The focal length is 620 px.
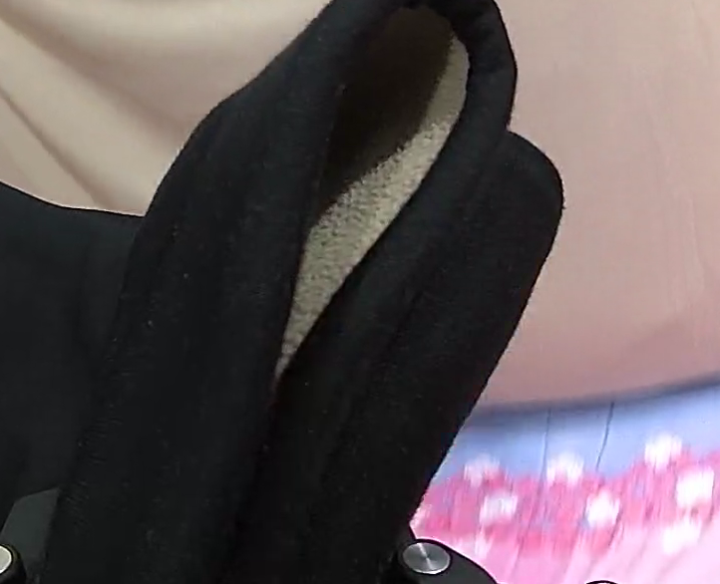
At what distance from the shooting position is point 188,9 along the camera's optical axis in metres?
0.493

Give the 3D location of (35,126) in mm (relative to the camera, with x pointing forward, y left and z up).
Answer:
(638, 379, 203)

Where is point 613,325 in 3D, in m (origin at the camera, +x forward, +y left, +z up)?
(0.540, -0.241, -0.030)

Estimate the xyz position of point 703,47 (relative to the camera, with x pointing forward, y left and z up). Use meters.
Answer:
(0.378, -0.267, 0.172)

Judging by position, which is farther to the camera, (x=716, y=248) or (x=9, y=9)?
(x=9, y=9)

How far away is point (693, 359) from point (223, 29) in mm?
537

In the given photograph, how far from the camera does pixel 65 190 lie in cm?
68.9

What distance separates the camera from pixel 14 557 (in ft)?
0.233

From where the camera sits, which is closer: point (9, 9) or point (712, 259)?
point (712, 259)

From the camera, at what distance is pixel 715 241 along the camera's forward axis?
0.454 metres

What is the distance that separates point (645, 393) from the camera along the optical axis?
0.602 metres

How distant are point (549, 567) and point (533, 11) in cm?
43.0

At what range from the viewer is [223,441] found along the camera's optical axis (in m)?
0.066

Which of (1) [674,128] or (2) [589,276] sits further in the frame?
(2) [589,276]

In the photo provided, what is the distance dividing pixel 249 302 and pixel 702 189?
0.476 meters

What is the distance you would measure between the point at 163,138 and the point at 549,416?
1.648 ft

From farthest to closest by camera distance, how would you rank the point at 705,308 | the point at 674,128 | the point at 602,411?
the point at 602,411, the point at 705,308, the point at 674,128

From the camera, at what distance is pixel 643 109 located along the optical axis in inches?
16.50

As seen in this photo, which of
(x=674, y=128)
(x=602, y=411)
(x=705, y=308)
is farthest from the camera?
(x=602, y=411)

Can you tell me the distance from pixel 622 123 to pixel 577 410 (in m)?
0.322

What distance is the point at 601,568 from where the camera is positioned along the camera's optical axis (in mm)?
438

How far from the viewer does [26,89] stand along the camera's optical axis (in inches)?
24.18

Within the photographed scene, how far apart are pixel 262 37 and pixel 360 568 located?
48.6 centimetres
